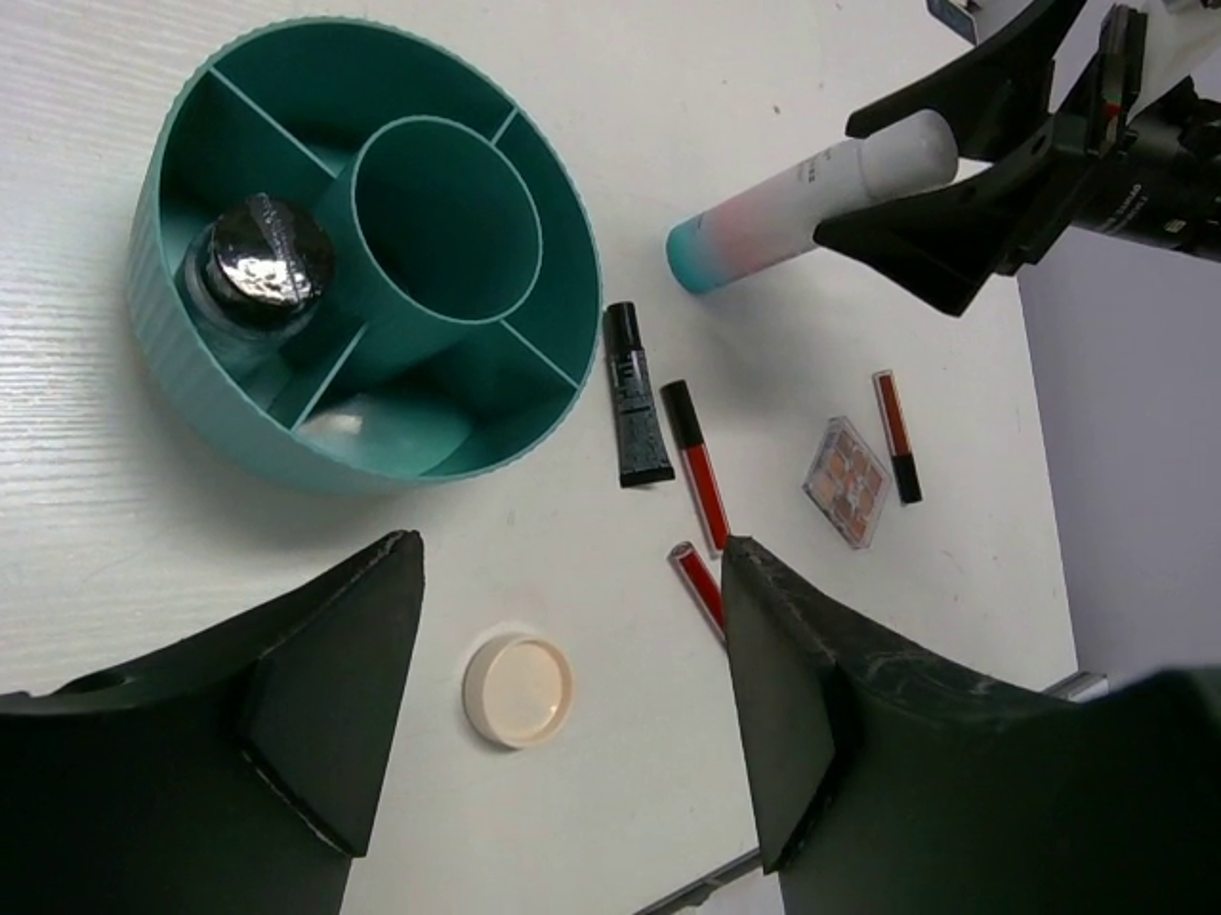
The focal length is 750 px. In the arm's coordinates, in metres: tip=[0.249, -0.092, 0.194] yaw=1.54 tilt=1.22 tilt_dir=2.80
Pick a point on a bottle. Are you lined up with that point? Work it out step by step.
Bottle: at (760, 227)
Spot straight below the gripper: (282, 586)
Gap right in the image ≈ 0.203 m
Gap up in the image ≈ 0.194 m
Image right, in the arm's axes = (cos(yaw), sin(yaw)) = (cos(1.54), sin(1.54)) = (0.031, 1.000)
Image up, in the arm's axes = (-sin(yaw), cos(yaw)) = (-1.000, 0.031)
Move = gap right * image right + gap up * image up = 0.203 * (0.031, 1.000) + 0.194 * (-1.000, 0.031) = (-0.188, 0.209) m
New position = tip + move = (0.249, -0.092) + (-0.188, 0.209) = (0.061, 0.117) m
Length of the move = sqrt((-0.188)^2 + 0.209^2) = 0.281 m
Lined up (within 0.02 m)? 0.281 >= 0.02, so no
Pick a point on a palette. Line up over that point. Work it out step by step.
Palette: at (846, 485)
Spot straight below the gripper: (282, 586)
Gap right in the image ≈ 0.372 m
Gap up in the image ≈ 0.085 m
Image right, in the arm's axes = (cos(yaw), sin(yaw)) = (cos(1.54), sin(1.54)) = (0.031, 1.000)
Image up, in the arm's axes = (-sin(yaw), cos(yaw)) = (-1.000, 0.031)
Move = gap right * image right + gap up * image up = 0.372 * (0.031, 1.000) + 0.085 * (-1.000, 0.031) = (-0.073, 0.375) m
New position = tip + move = (0.249, -0.092) + (-0.073, 0.375) = (0.176, 0.283) m
Length of the move = sqrt((-0.073)^2 + 0.375^2) = 0.382 m
Lined up to begin with (within 0.02 m)? 0.382 >= 0.02, so no
